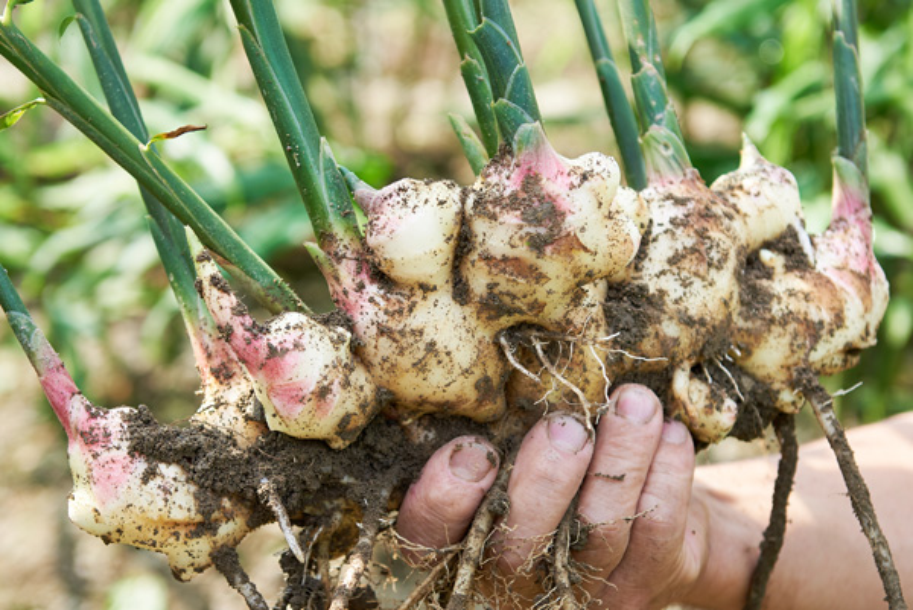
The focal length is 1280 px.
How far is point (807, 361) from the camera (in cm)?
39.6
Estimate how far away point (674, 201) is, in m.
0.385
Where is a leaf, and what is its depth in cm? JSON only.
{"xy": [175, 133], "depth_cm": 33.2}
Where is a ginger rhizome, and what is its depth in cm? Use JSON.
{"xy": [572, 300], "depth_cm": 36.4}
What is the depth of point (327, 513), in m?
0.372
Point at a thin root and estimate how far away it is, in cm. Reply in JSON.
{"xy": [280, 516], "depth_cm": 34.7}
